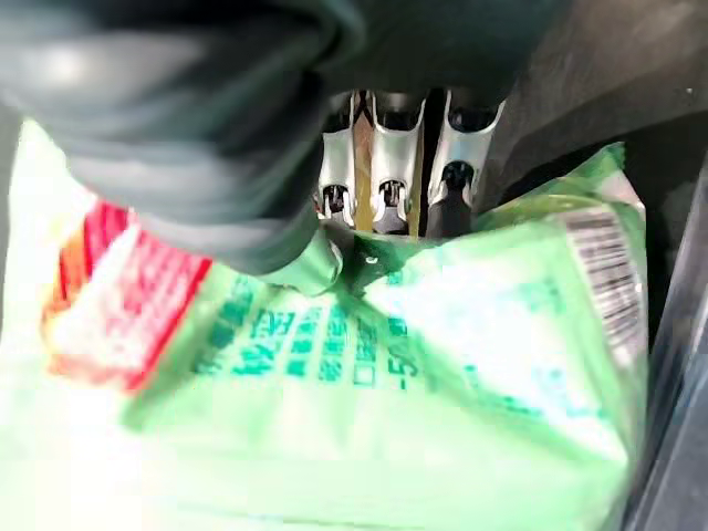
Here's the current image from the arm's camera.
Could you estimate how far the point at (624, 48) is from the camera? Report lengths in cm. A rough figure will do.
14 cm
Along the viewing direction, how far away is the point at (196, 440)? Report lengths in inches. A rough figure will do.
4 in
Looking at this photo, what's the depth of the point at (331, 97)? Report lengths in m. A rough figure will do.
0.07 m
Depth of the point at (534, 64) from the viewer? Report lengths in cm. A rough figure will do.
17 cm
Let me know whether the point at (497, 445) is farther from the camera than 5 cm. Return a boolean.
True
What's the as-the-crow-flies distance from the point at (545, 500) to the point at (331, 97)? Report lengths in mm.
107 mm
